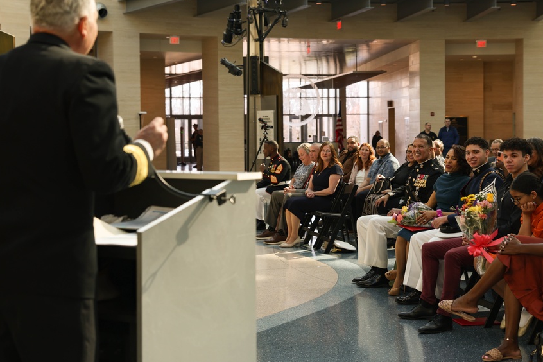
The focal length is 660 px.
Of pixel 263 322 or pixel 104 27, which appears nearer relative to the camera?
pixel 263 322

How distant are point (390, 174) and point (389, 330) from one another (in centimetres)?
422

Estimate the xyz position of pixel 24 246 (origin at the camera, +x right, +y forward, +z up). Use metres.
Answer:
(-0.65, 1.74, -0.17)

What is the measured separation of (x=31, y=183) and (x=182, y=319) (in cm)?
73

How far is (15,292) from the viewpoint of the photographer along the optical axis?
1.75m

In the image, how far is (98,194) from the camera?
270 centimetres

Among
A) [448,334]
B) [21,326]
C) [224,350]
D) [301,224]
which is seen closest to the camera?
[21,326]

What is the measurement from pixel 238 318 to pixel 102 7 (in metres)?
17.0

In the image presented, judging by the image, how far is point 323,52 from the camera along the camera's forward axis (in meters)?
22.9

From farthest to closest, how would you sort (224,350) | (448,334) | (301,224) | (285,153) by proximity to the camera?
1. (285,153)
2. (301,224)
3. (448,334)
4. (224,350)

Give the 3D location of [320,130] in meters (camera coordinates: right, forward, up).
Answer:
(2.38, 32.12, 2.44)

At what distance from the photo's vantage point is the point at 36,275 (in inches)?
68.8

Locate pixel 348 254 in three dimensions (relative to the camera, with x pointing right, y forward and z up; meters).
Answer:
(0.95, 8.20, -0.91)

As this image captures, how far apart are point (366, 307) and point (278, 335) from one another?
3.49 feet

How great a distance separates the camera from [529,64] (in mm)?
20119

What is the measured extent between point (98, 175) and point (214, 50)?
59.4 feet

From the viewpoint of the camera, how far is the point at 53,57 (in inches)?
70.2

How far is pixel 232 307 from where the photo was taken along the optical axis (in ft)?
8.10

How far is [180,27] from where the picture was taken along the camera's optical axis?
19.0m

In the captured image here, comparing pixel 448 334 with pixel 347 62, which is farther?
pixel 347 62

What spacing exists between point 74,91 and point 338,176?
23.1ft

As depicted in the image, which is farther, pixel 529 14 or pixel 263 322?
pixel 529 14

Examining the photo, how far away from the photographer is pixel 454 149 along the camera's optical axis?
5.57 m
